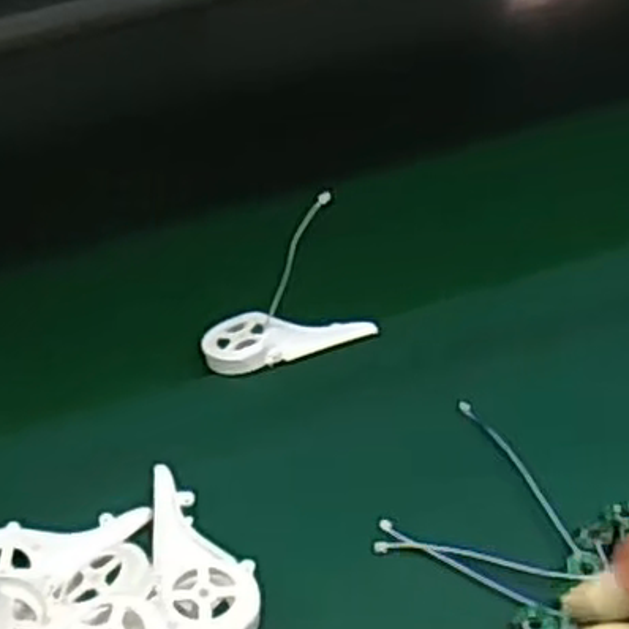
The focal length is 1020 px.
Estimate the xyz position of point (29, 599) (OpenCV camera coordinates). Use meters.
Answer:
(-0.129, 0.129, 0.456)

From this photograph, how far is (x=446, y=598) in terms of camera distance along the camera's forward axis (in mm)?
464

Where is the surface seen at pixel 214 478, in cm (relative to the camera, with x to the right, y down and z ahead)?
(-5.0, 8.1, 50.4)

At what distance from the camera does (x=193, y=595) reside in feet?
1.470

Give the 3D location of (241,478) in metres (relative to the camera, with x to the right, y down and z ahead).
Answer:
(-0.037, 0.082, 0.508)

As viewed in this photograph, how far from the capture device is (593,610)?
336mm

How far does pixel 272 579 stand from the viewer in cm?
47.0

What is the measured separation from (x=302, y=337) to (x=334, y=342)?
1.8 centimetres

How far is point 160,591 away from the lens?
1.498ft

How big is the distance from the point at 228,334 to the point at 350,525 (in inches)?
5.51

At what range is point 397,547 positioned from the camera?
1.589ft

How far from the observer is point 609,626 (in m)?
0.335

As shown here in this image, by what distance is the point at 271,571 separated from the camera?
472 mm

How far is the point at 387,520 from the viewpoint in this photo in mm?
495

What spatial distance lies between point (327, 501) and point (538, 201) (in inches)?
9.94

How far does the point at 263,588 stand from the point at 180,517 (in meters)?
0.053
